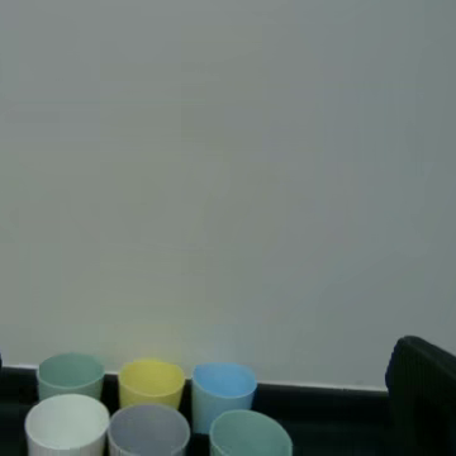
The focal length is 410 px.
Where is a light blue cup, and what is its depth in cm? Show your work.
Location: (224, 381)
Edges: (193, 398), (252, 398)
Size in the image = 252 − 193 = 59 px
Real size ≈ 6.4 cm
Distance = focal length × real size ÷ size in the image = 410 × 6.4 ÷ 59 = 44.5 cm
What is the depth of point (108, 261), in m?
0.494
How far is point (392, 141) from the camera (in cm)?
47.8
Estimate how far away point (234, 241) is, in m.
0.494
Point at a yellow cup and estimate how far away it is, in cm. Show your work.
Location: (151, 378)
Edges: (119, 382), (184, 384)
Size in the image = √((184 − 119)² + (384 − 382)²) = 65 px
Real size ≈ 7.3 cm
Distance = focal length × real size ÷ size in the image = 410 × 7.3 ÷ 65 = 46.0 cm
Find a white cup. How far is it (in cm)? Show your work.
Location: (67, 419)
Edges: (24, 424), (108, 424)
Size in the image = 108 − 24 = 84 px
Real size ≈ 7.7 cm
Distance = focal length × real size ÷ size in the image = 410 × 7.7 ÷ 84 = 37.6 cm
